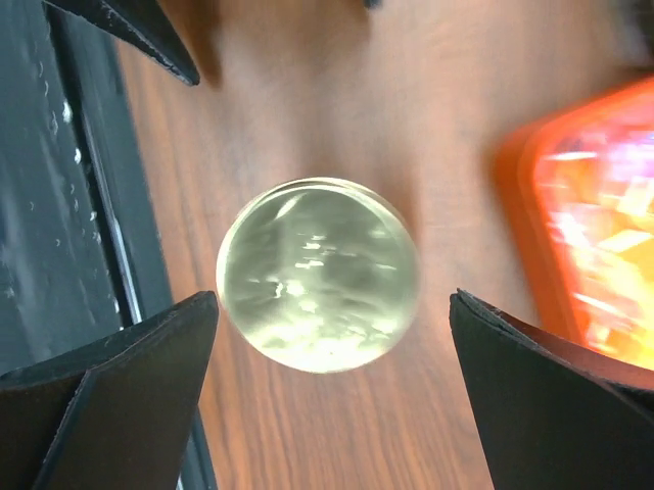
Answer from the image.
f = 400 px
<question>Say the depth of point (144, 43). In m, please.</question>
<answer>0.165 meters</answer>
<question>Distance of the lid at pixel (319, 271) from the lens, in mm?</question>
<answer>151 millimeters</answer>
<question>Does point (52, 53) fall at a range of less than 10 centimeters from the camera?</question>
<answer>no</answer>
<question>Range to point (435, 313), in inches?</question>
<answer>9.3 inches</answer>
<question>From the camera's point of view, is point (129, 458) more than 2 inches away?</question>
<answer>yes</answer>
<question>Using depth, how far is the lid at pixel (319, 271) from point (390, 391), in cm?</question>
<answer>13.5 centimeters</answer>
